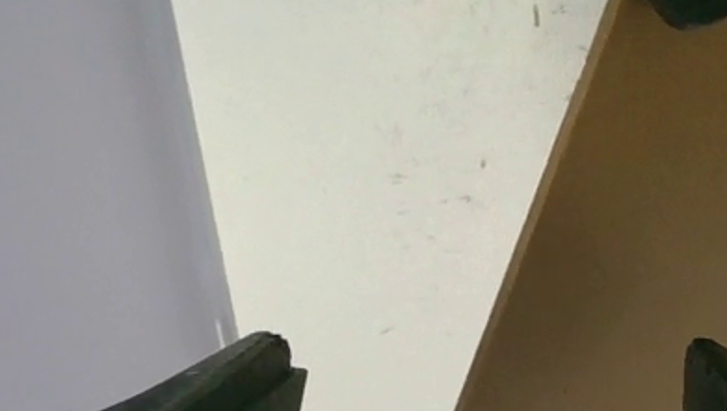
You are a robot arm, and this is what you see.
Q: For my depth test, please say which of the spot at pixel column 302, row 140 and the spot at pixel column 536, row 142 is the farther object. Answer in a sentence.
A: Between the spot at pixel column 302, row 140 and the spot at pixel column 536, row 142, the object deeper in the scene is the spot at pixel column 302, row 140.
Q: What's the z-distance of the spot at pixel column 203, row 97 from the camera? Answer in a sentence.
A: The depth of the spot at pixel column 203, row 97 is 27.6 inches.
Q: What is the depth value of the spot at pixel column 482, row 49? Answer in a sentence.
A: The distance from the camera to the spot at pixel column 482, row 49 is 19.2 inches.
Q: From the camera, how far is the spot at pixel column 601, row 246? Answer in a sentence.
A: The spot at pixel column 601, row 246 is at a depth of 5.3 inches.
Q: Which is at less depth: the spot at pixel column 47, row 330 or the spot at pixel column 421, row 84? Answer in a sentence.
A: In this photo, of the spot at pixel column 47, row 330 and the spot at pixel column 421, row 84, the one closer to the camera is the spot at pixel column 421, row 84.
